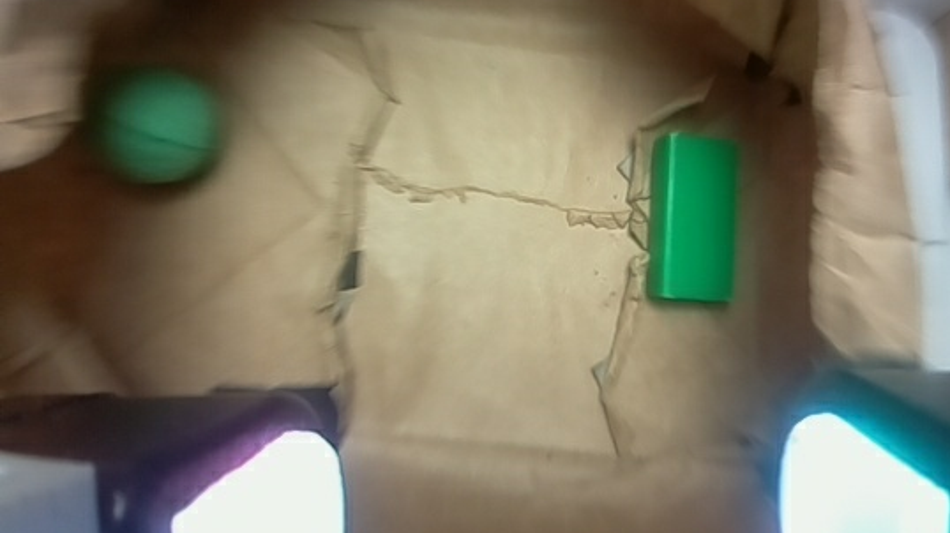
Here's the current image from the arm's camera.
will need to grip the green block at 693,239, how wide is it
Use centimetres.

Side to side, the width of the green block at 693,239 is about 3.2 cm.

